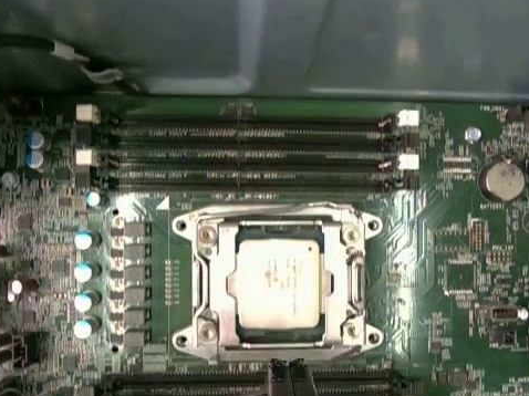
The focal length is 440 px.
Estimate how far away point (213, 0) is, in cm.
14.0
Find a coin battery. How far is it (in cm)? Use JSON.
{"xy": [500, 177], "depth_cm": 22.0}
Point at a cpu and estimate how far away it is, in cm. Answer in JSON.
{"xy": [279, 282], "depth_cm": 21.1}
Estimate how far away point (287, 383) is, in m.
0.143
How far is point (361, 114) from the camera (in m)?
0.220
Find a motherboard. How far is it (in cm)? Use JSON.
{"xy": [468, 282], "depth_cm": 22.4}
